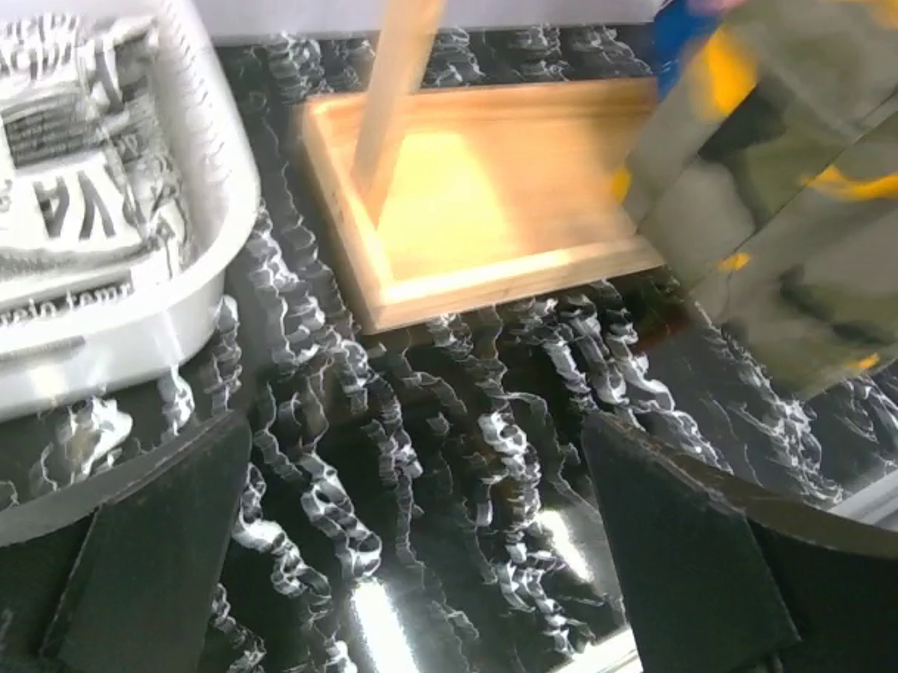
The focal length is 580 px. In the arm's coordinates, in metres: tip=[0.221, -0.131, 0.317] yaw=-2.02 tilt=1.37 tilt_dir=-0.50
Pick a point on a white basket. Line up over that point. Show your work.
White basket: pixel (31, 368)
Going straight down, the gripper lands at: (314, 576)
Gap right in the picture ~ -0.192 m
Gap up in the picture ~ 0.103 m
Picture right, in the arm's axes = (cos(yaw), sin(yaw)) = (cos(-2.02), sin(-2.02)) = (-0.434, -0.901)
Picture up, in the arm's axes = (-sin(yaw), cos(yaw)) = (0.901, -0.434)
Move = gap right * picture right + gap up * picture up = -0.192 * (-0.434, -0.901) + 0.103 * (0.901, -0.434) = (0.176, 0.128) m
Target = tip + move = (0.221, -0.131) + (0.176, 0.128) = (0.397, -0.003) m
Distance to move = sqrt(0.176**2 + 0.128**2) = 0.218 m
Lined up before moving (within 0.02 m)? 0.218 >= 0.02, so no
